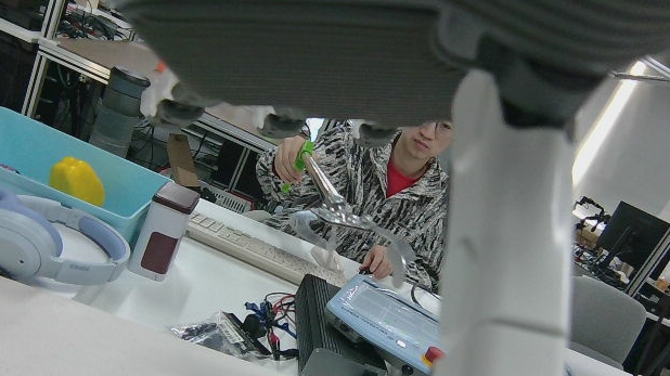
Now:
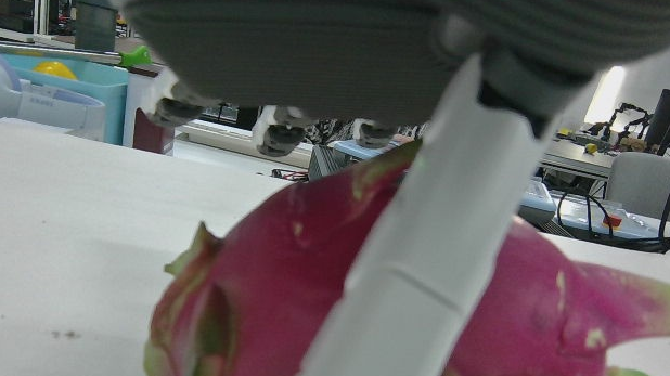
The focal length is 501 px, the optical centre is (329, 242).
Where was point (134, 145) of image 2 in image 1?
[142, 262]
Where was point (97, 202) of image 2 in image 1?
out of view
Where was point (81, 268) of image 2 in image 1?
out of view
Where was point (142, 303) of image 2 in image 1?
out of view
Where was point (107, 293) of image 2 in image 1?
out of view
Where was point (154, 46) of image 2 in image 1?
on the gripper
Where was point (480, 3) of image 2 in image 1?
on the gripper
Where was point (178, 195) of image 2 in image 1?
out of view
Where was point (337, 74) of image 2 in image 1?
on the gripper
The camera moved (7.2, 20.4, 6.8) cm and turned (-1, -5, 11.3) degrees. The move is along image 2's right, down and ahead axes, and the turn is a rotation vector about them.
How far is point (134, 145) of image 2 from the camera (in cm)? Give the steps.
Match in image 1: (142, 262)
Lens distortion: small
With the camera's turn undone = (142, 262) rotated by (1, 5, -11.3) degrees = (197, 284)
Shift in y = 284 - 145 = 139 px
Pixels from centre = 284 - 242 = 42 px
Depth = (focal length * move down - pixels from centre * move ahead) / shift = (501 * 20.4 - 42 * 6.8) / 139 = (10220.4 - 285.6) / 139 = 9934.8 / 139 = 71.5 cm
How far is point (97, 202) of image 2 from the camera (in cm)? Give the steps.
Match in image 1: out of view, so can't triangulate
Depth by eye: about 34.3 cm
